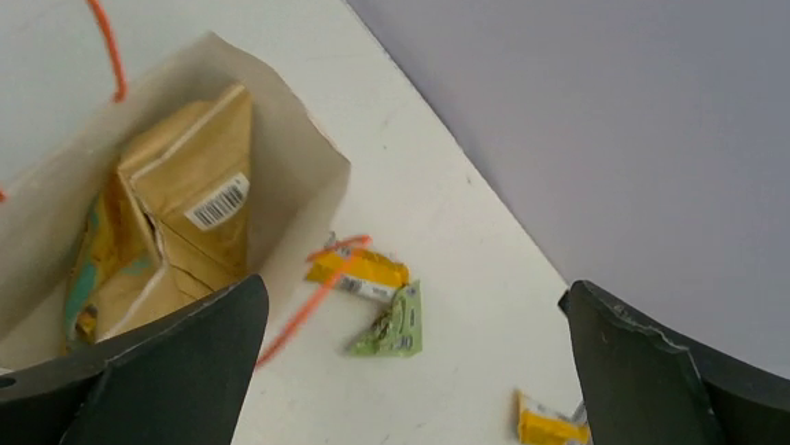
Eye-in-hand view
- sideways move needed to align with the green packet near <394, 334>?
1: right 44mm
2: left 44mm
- 2
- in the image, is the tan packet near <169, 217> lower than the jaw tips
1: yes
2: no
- 2
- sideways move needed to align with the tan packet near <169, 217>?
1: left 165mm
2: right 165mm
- 1
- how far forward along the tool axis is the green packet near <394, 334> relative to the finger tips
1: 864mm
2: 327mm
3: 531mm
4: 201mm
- 4
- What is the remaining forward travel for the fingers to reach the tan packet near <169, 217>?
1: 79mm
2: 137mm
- 2
